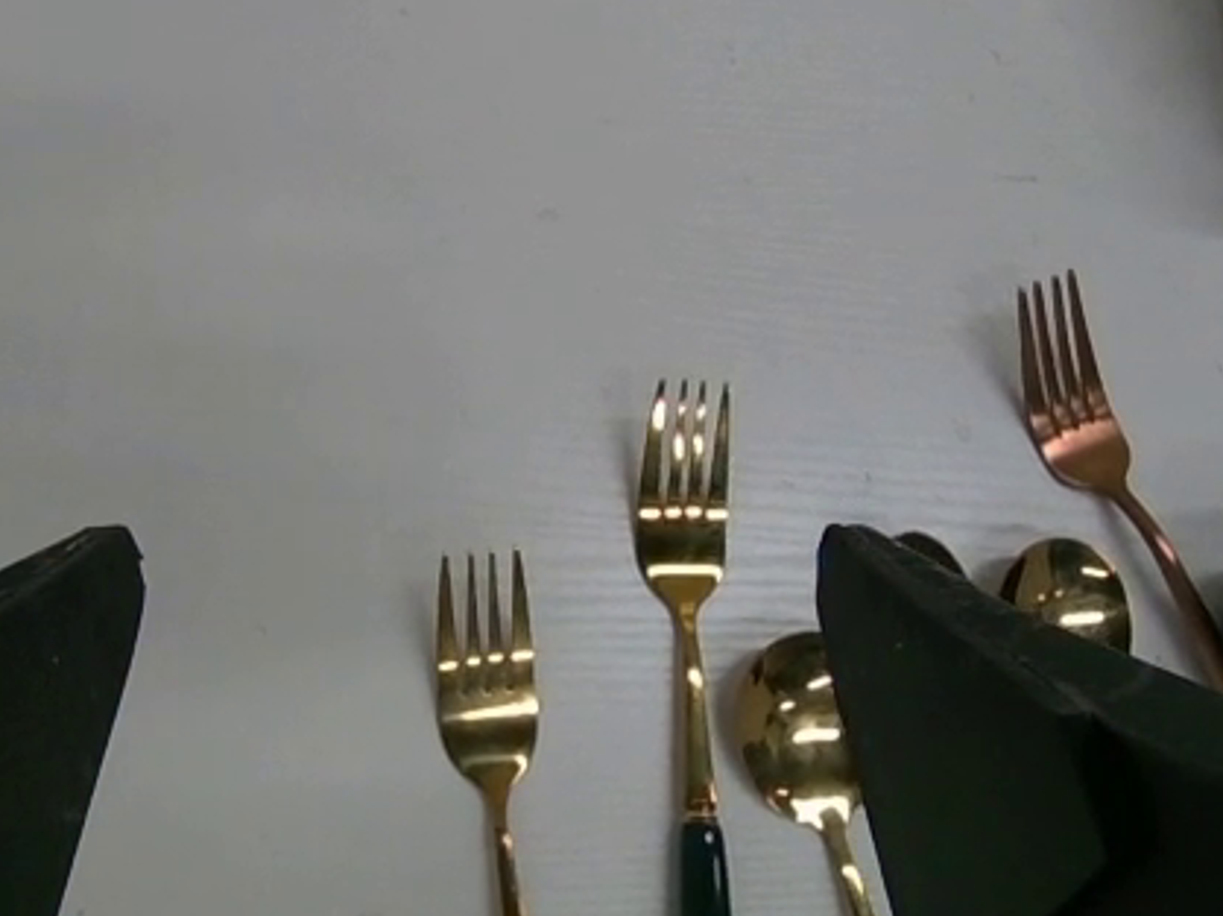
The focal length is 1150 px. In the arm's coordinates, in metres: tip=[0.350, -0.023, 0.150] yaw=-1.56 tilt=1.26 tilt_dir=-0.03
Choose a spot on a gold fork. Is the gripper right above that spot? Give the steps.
Gold fork: at (1075, 425)
Spot straight below the gripper: (417, 695)
Error right in the image ≈ 0.182 m
Error up in the image ≈ 0.076 m
Image right, in the arm's axes = (cos(yaw), sin(yaw)) = (cos(-1.56), sin(-1.56)) = (0.011, -1.000)
Image up, in the arm's axes = (-sin(yaw), cos(yaw)) = (1.000, 0.011)
Move = error right × image right + error up × image up = 0.182 × (0.011, -1.000) + 0.076 × (1.000, 0.011) = (0.078, -0.181) m
New position = tip + move = (0.350, -0.023) + (0.078, -0.181) = (0.428, -0.204) m
Distance to move = √(0.078² + (-0.181)²) = 0.197 m
Lined up (within 0.02 m)? 0.197 ≥ 0.02, so no
